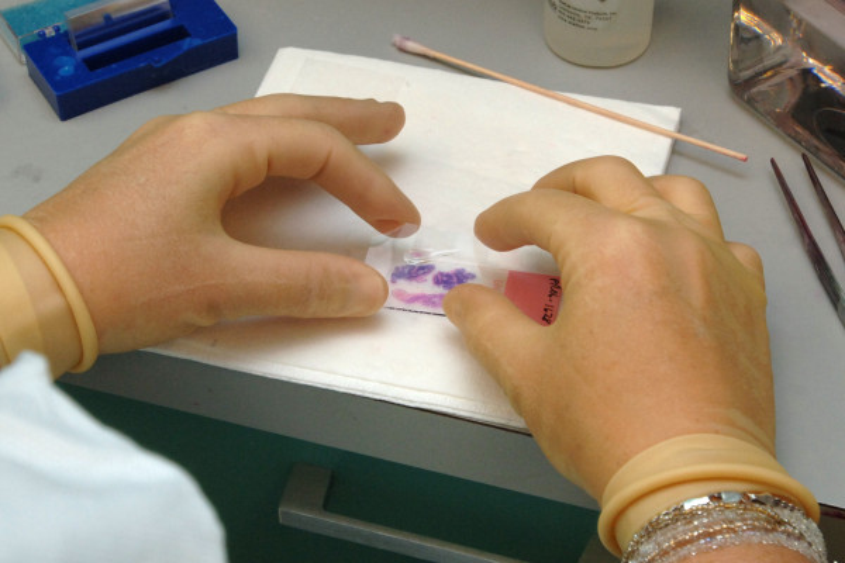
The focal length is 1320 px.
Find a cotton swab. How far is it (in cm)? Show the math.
Pixel: (559, 97)
Edge pixels: (393, 41), (745, 159)
Size in the image = √((745 - 393)² + (159 - 41)²) = 371 px
Actual size ≈ 15.8 cm
Distance from the camera = focal length × actual size / size in the image = 1320 × 15.8 / 371 = 56.2 cm
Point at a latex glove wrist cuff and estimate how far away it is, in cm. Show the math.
Pixel: (689, 482)
Edge pixels: (602, 498), (779, 465)
Size in the image = √((779 - 602)² + (498 - 465)²) = 180 px
Actual size ≈ 5.2 cm
Distance from the camera = focal length × actual size / size in the image = 1320 × 5.2 / 180 = 38.1 cm
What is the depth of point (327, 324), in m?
0.461
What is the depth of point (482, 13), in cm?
59.1
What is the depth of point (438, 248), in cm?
48.5
